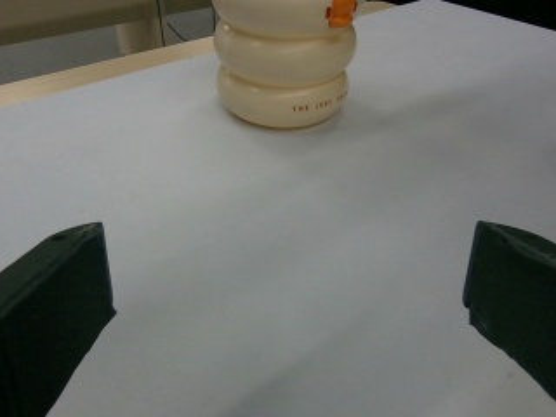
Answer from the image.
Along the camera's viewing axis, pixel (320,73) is 25.8 cm out.
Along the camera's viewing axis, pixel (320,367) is 15.7 cm out.
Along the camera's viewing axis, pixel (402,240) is 21.2 cm out.
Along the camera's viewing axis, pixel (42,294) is 6.4 cm out.
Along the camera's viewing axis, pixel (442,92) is 34.8 cm out.
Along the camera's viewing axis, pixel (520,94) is 35.3 cm out.
